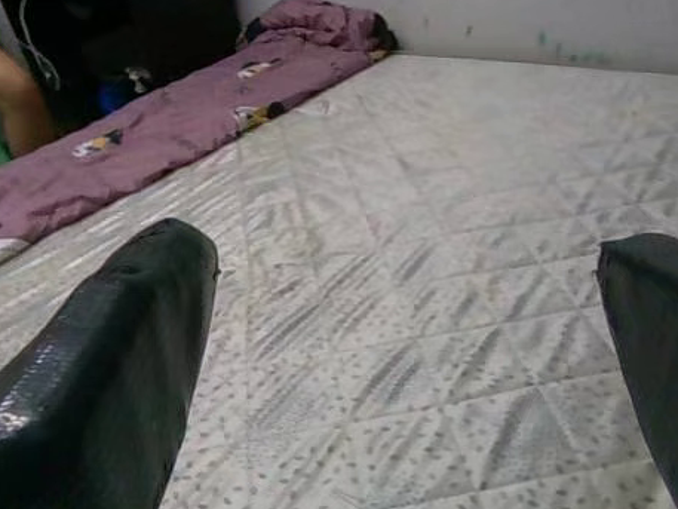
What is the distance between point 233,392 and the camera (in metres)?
0.654

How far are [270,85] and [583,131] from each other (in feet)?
2.376

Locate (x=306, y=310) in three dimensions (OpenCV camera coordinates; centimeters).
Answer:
(-3.9, 6.8, 74.8)

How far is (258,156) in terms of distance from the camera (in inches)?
45.62

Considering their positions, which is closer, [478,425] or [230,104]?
[478,425]

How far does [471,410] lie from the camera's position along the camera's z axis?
0.585 meters

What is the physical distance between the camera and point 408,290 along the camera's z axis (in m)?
0.749

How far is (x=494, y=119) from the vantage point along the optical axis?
113.8 centimetres

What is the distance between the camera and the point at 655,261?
0.086m

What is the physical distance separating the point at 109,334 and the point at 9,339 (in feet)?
2.777

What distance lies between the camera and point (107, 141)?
4.266 feet

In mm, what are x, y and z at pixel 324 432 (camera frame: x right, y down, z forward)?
(-14, 171, 591)

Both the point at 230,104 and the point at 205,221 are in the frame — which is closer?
the point at 205,221

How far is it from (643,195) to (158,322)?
0.903 metres

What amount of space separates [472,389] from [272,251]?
1.246ft

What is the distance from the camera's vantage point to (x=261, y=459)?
57.8 centimetres

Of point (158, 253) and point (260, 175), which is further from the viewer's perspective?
point (260, 175)

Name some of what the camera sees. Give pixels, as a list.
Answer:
- bare leg [14, 91]
